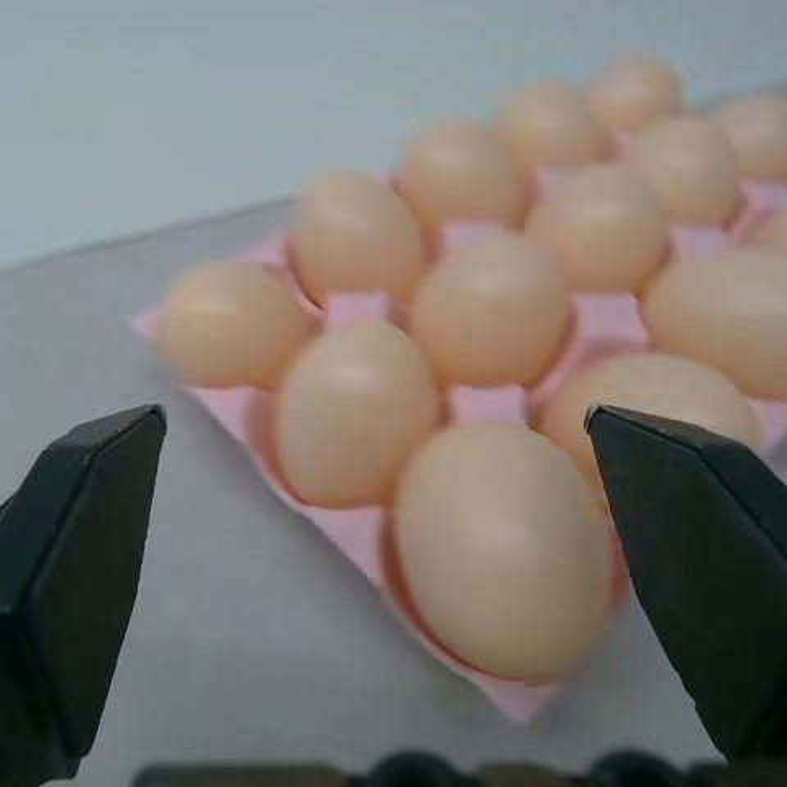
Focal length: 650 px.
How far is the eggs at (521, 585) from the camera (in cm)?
12.2
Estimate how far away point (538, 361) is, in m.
0.160
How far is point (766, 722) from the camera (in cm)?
6.5
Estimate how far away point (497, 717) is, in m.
0.135
